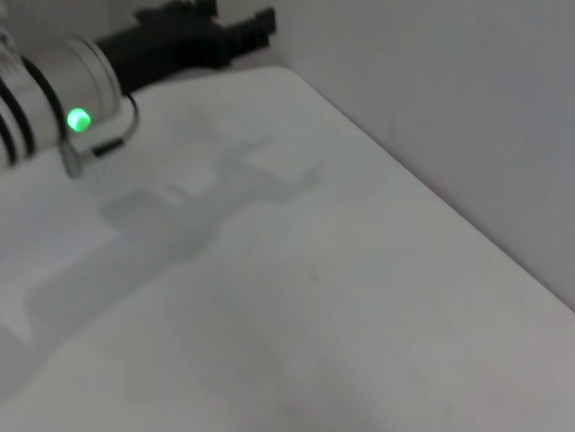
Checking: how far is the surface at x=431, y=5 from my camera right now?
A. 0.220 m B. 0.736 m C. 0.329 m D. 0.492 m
D.
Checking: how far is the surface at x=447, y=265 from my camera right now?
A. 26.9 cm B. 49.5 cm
B.
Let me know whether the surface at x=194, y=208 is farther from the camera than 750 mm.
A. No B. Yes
A.
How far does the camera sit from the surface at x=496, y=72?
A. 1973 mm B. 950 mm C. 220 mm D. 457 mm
D.
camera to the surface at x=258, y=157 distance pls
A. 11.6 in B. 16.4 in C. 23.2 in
C.
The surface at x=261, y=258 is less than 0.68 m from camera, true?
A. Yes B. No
A.
